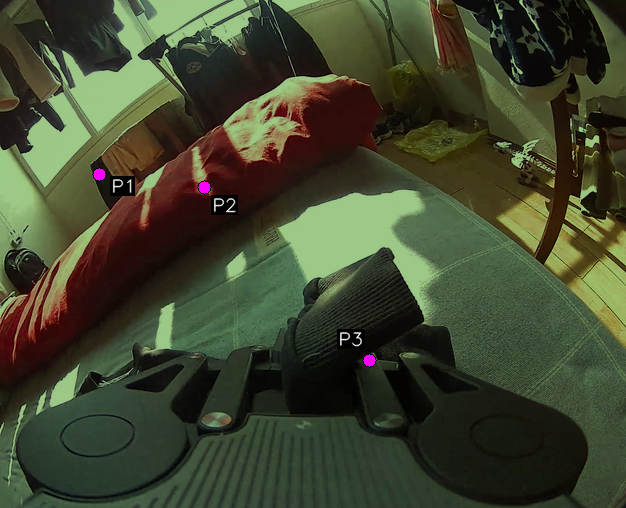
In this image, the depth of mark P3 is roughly 8.3 centimetres.
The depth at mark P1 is 141.4 centimetres.
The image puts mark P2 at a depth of 53.8 centimetres.
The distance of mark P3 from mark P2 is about 53.9 centimetres.
